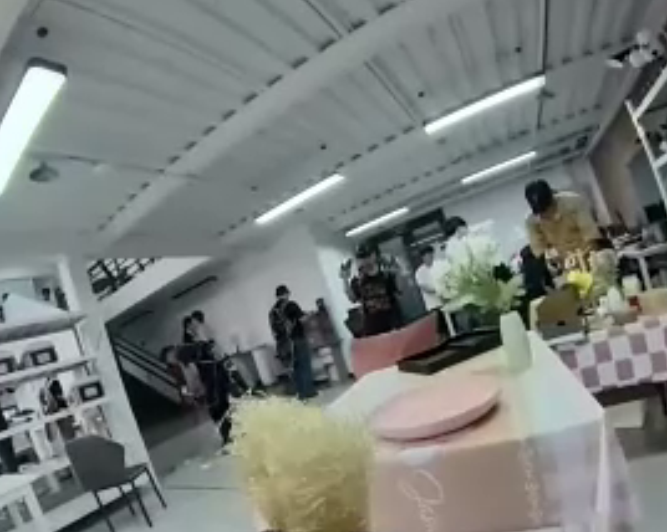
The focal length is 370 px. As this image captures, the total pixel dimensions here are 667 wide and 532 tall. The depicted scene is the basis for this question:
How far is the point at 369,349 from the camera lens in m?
2.37

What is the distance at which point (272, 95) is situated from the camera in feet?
9.53

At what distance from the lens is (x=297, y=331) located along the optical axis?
463.2cm

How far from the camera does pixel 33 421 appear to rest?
258.1 cm

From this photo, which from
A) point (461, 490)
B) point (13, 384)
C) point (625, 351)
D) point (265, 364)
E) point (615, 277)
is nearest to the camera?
point (461, 490)

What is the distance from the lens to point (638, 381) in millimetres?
1222

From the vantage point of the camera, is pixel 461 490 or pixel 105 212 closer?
pixel 461 490

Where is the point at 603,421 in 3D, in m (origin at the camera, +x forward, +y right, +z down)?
(0.397, 0.352, 0.184)

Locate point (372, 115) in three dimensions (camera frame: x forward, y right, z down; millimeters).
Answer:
(3852, 396, -1553)

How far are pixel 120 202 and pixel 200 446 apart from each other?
288.5cm

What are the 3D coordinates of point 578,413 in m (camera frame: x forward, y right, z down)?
(0.428, 0.333, 0.185)

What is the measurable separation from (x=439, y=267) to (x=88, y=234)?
4.34m

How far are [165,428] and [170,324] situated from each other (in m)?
1.52

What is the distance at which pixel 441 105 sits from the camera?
402.8 cm

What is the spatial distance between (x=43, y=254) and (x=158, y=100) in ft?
7.23

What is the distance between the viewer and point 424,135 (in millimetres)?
4463

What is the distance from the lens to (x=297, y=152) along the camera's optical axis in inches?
163.08

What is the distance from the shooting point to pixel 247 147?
365.7cm

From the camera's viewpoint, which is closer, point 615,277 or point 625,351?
point 625,351

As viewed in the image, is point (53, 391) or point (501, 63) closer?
point (53, 391)

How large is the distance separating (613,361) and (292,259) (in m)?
4.14

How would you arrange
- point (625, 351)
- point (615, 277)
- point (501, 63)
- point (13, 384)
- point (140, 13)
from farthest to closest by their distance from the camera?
point (501, 63), point (13, 384), point (140, 13), point (615, 277), point (625, 351)

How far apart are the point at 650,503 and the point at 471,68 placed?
3.66 meters
